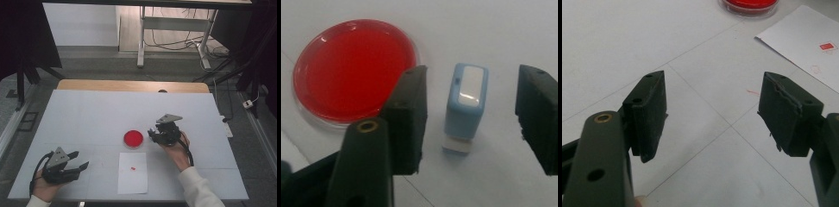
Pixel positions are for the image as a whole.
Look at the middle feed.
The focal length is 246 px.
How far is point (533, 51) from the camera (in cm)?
18.2
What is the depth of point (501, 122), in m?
0.15
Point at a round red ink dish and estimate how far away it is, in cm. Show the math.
Location: (352, 69)
Edges: (313, 115), (385, 23)
Apparent span = sqrt((385 - 313)**2 + (115 - 23)**2) = 117 px
Physical span ~ 7.4 cm
Distance = focal length * physical span / apparent span = 246 * 7.4 / 117 = 15.6 cm
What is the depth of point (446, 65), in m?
0.17
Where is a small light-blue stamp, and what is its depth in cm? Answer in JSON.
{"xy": [467, 100], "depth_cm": 10.7}
